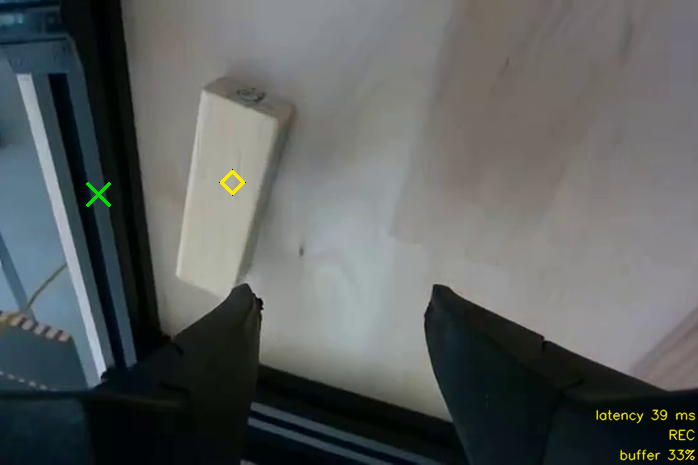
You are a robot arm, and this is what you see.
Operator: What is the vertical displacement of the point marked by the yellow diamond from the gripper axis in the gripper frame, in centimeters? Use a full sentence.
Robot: Seen from the wrist camera, the point marked by the yellow diamond sits off the gripper axis vertically, at 2.7 centimeters up.
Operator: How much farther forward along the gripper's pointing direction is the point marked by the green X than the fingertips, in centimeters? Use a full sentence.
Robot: The gripper's remaining advance to be level with the point marked by the green X is 4.2 centimeters.
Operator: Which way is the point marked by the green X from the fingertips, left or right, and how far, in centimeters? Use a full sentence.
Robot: Seen from the wrist camera, the point marked by the green X is offset from the fingertips by 8.0 centimeters left.
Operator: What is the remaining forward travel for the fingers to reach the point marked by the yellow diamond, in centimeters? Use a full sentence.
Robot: The remaining forward travel before the fingers are even with the point marked by the yellow diamond is 3.0 centimeters.
